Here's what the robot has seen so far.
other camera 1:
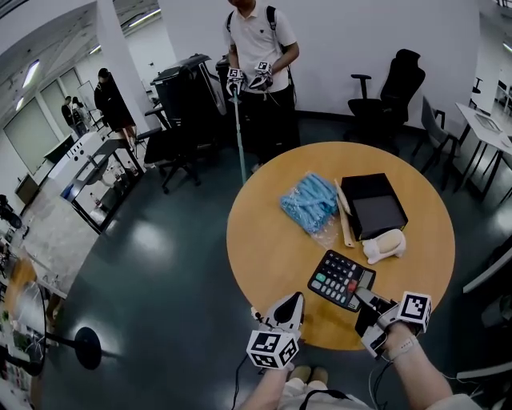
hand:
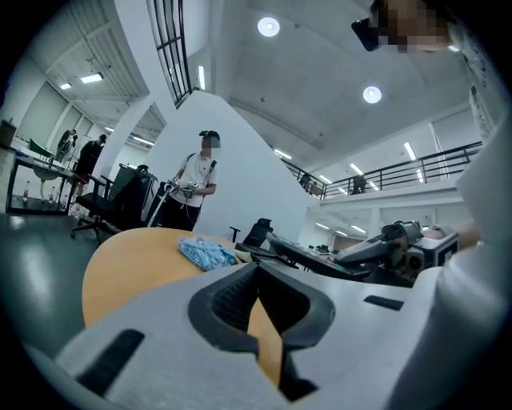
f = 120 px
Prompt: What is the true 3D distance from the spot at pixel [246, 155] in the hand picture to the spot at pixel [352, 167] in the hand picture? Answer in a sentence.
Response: The real-world distance between the spot at pixel [246, 155] in the hand picture and the spot at pixel [352, 167] in the hand picture is approximately 562 cm.

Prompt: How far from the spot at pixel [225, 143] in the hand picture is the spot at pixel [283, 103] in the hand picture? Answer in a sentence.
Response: Between the spot at pixel [283, 103] in the hand picture and the spot at pixel [225, 143] in the hand picture, the distance is 367 cm.

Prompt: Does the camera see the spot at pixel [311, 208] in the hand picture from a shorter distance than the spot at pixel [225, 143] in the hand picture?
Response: no

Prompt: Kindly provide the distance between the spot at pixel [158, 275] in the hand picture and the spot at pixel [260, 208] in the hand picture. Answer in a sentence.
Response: Measured point to point, the spot at pixel [158, 275] in the hand picture and the spot at pixel [260, 208] in the hand picture are 242 cm apart.

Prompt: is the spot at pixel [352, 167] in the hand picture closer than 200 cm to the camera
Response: no

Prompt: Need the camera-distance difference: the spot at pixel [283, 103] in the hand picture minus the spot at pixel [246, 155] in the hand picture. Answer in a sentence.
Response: The front-to-back separation from the spot at pixel [246, 155] in the hand picture back to the spot at pixel [283, 103] in the hand picture is 147 cm.

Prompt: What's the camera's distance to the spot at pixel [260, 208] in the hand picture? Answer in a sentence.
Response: The distance from the camera to the spot at pixel [260, 208] in the hand picture comes out to 262 cm.

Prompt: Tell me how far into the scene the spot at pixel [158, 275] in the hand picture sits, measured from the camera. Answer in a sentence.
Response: The depth of the spot at pixel [158, 275] in the hand picture is 22 cm.

